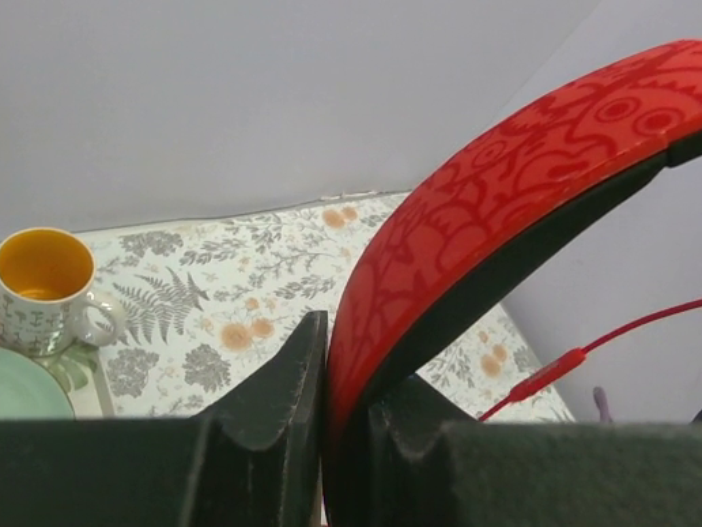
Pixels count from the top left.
Question: Identify whichever of the red-and-black headband at column 508, row 191 and point column 591, row 277 lies farther from the camera. Don't guess: give "unknown" if it isn't shown.
Answer: point column 591, row 277

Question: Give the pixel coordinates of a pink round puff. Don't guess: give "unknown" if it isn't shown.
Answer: unknown

Question: Is point column 320, row 279 nearer the camera than point column 393, row 364, or is it the reverse?
Answer: point column 393, row 364

